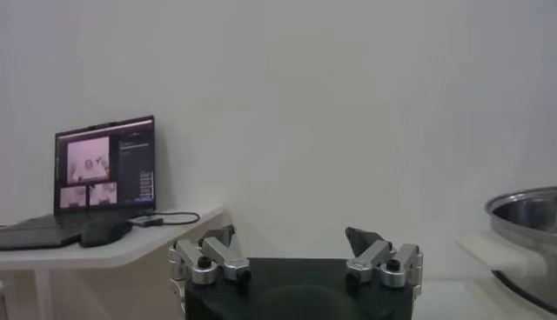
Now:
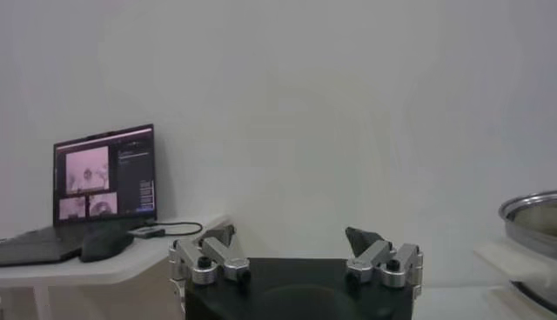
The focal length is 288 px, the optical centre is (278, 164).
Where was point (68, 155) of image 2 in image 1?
[69, 144]
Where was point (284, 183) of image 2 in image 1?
[281, 176]
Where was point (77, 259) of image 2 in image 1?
[77, 244]
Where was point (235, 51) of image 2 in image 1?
[236, 45]
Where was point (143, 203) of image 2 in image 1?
[142, 193]
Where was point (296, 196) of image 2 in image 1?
[292, 189]
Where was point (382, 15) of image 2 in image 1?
[381, 12]
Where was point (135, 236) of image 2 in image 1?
[134, 225]
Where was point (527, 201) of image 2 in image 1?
[514, 198]
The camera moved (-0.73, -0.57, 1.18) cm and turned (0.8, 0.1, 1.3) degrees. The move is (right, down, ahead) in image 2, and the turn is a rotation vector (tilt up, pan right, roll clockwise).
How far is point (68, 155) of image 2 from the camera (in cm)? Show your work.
In image 1: (69, 144)
Lens distortion: small
With the camera's turn undone = (69, 144) rotated by (-0.8, -0.1, -1.3) degrees = (68, 153)
Shift in y = 153 - 155 = -2 px, too small to triangulate
Depth by eye ≈ 79.5 cm
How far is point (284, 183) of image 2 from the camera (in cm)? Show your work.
In image 1: (281, 176)
Lens distortion: small
With the camera's turn undone = (281, 176) rotated by (-0.8, -0.1, -1.3) degrees = (281, 180)
Shift in x = 281 - 284 = -3 px, too small to triangulate
Depth by eye ≈ 67.2 cm
